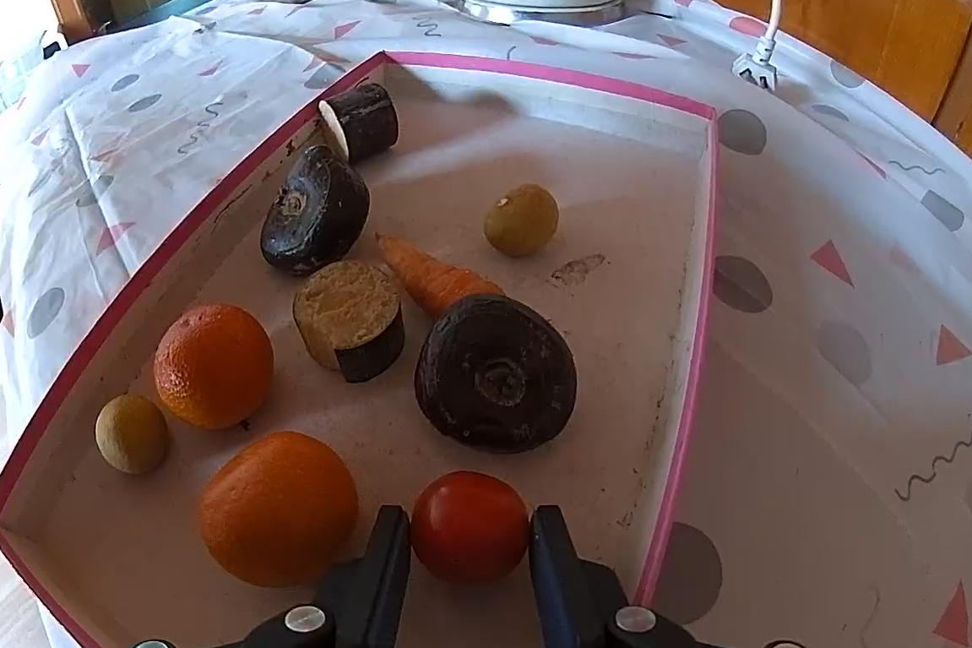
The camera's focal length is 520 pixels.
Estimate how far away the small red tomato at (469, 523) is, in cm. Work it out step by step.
Actual span ≈ 2.5 cm
Endpoints: (469, 471), (469, 583)
Span in the image = 583 − 471 = 112 px
Distance from the camera = focal length × actual span / span in the image = 520 × 2.5 / 112 = 11.6 cm
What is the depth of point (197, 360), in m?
0.133
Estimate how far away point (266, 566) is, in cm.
11.1
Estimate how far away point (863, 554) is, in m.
0.131
